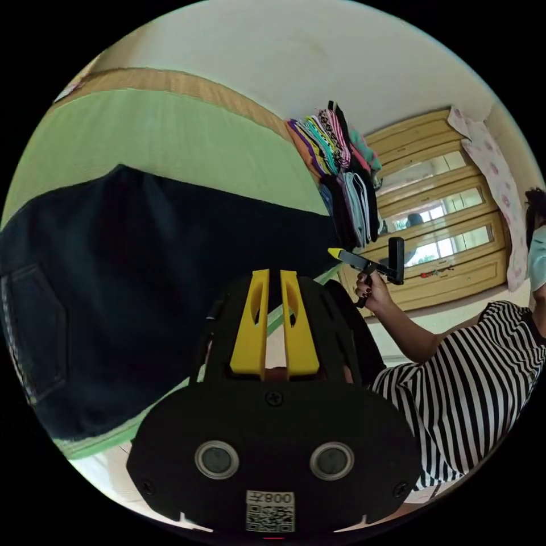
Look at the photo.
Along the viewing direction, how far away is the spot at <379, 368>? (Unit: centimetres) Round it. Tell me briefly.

In this image, the depth of the spot at <379, 368> is roughly 44 cm.

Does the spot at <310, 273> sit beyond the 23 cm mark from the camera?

Yes.

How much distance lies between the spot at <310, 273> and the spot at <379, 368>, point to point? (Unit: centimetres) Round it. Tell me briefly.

The straight-line distance between the spot at <310, 273> and the spot at <379, 368> is 43 cm.

